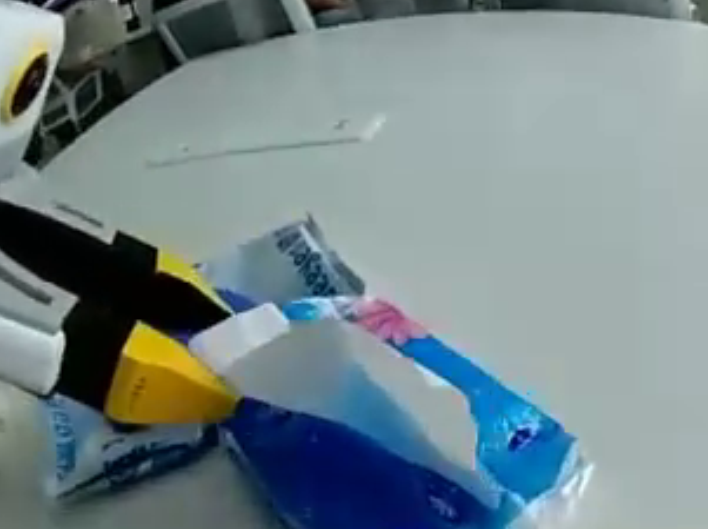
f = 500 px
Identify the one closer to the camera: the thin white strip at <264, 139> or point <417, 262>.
point <417, 262>
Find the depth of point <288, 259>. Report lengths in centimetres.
~30.2 cm
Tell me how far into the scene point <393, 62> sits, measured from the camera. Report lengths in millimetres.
~705 mm
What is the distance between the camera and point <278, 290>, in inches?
~11.4 in
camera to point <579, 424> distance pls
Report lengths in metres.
~0.190 m
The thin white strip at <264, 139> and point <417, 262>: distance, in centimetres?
~31.5 cm
